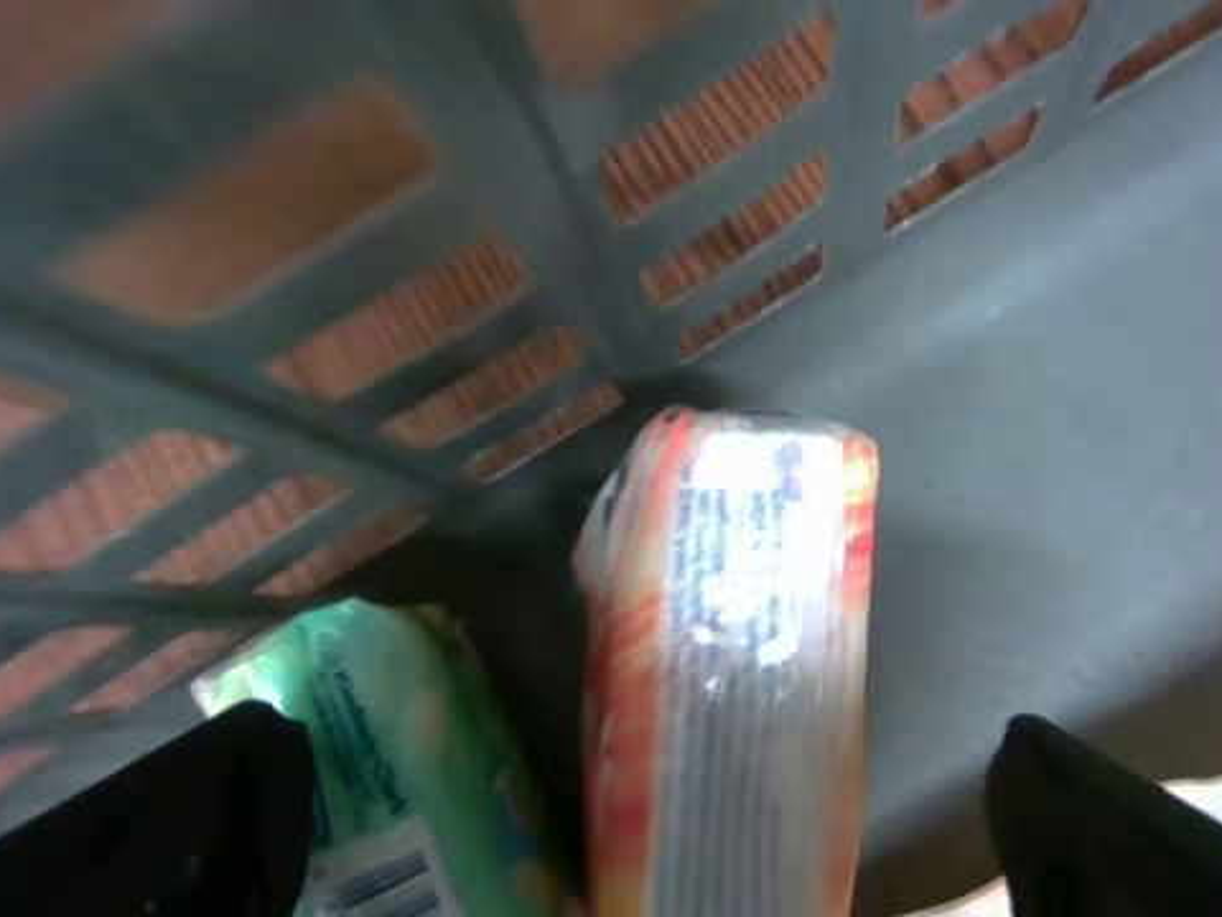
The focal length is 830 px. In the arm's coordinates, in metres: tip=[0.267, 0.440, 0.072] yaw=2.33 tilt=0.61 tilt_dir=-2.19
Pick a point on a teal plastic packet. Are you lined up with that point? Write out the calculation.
Teal plastic packet: at (431, 849)
Where the gripper would land if it went straight down: (634, 754)
Gap right in the picture ≈ -0.023 m
Gap up in the picture ≈ -0.011 m
Picture right, in the arm's axes = (cos(yaw), sin(yaw)) = (cos(2.33), sin(2.33)) = (-0.688, 0.725)
Picture up, in the arm's axes = (-sin(yaw), cos(yaw)) = (-0.725, -0.688)
Move = gap right * picture right + gap up * picture up = -0.023 * (-0.688, 0.725) + (-0.011) * (-0.725, -0.688) = (0.024, -0.009) m
New position = tip + move = (0.267, 0.440) + (0.024, -0.009) = (0.291, 0.431) m
Length of the move = sqrt(0.024^2 + (-0.009)^2) = 0.026 m
Lined up (within 0.02 m)? 0.026 >= 0.02, so no
